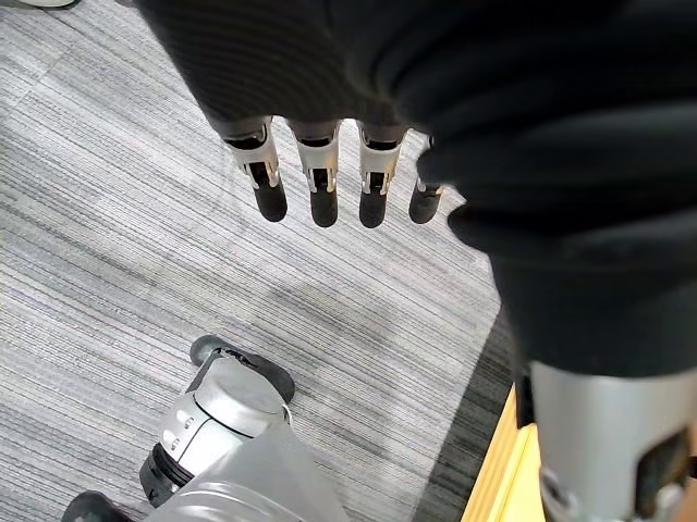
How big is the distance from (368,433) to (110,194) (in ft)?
1.92

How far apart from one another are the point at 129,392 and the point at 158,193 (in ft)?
1.04

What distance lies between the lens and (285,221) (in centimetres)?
59.3

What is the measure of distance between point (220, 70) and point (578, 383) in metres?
0.09

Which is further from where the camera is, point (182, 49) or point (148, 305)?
point (148, 305)

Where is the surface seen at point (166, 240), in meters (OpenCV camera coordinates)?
(-0.314, -0.051, 0.539)

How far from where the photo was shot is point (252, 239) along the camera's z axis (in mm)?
574

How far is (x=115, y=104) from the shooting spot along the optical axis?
1.772ft

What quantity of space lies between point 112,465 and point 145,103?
0.57m

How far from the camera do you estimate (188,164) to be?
1.835 ft

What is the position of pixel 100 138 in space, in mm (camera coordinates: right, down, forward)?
(-413, -214, 529)

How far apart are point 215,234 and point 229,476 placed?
462 millimetres

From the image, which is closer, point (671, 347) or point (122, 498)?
point (671, 347)

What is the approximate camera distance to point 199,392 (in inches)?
10.30

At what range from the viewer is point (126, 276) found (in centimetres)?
51.9

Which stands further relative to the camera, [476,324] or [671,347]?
[476,324]

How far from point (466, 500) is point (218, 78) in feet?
2.51

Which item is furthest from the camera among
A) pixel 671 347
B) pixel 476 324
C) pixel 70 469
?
pixel 476 324

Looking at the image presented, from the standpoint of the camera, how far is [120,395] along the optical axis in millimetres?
500

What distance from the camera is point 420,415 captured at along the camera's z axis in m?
0.62

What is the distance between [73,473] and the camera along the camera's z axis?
1.553 feet

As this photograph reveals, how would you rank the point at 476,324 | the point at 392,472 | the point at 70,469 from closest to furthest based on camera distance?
1. the point at 70,469
2. the point at 392,472
3. the point at 476,324

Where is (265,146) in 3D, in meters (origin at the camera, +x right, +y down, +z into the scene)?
(-0.036, -0.049, 0.128)
